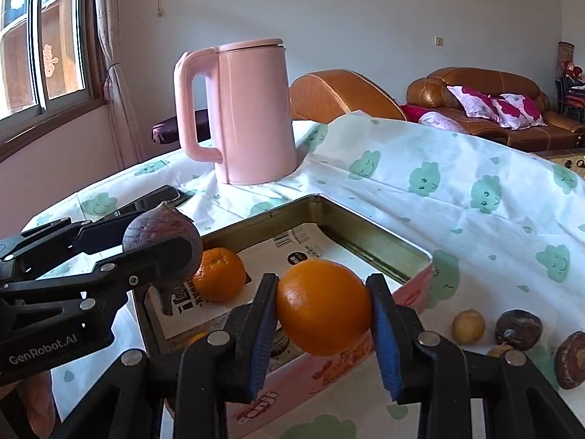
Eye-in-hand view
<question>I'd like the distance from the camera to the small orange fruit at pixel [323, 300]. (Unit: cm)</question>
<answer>10.0 centimeters.</answer>
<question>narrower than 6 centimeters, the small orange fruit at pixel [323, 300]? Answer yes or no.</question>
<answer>yes</answer>
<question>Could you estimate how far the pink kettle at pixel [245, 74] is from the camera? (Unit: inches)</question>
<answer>Its depth is about 14.7 inches.</answer>
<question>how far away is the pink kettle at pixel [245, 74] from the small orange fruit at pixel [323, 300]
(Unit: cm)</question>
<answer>My estimate is 36.3 centimeters.</answer>
